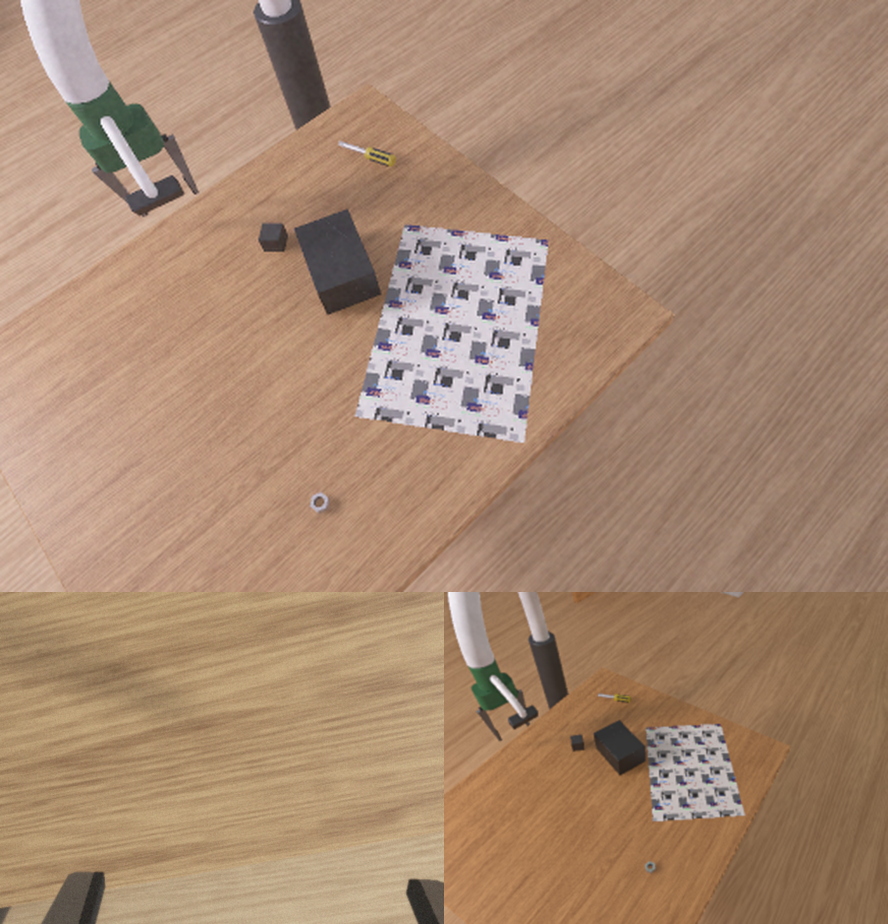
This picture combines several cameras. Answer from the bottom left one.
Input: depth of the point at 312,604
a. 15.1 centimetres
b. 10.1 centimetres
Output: a. 15.1 centimetres
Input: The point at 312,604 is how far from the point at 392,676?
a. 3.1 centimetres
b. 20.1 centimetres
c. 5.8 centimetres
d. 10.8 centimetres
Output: a. 3.1 centimetres
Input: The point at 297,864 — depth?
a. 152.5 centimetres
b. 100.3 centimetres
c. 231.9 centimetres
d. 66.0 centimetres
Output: b. 100.3 centimetres
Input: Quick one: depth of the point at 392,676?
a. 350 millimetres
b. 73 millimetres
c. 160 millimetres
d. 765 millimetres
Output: c. 160 millimetres
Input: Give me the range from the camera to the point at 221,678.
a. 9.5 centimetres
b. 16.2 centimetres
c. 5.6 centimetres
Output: b. 16.2 centimetres
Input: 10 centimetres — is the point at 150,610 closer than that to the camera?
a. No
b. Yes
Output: a. No
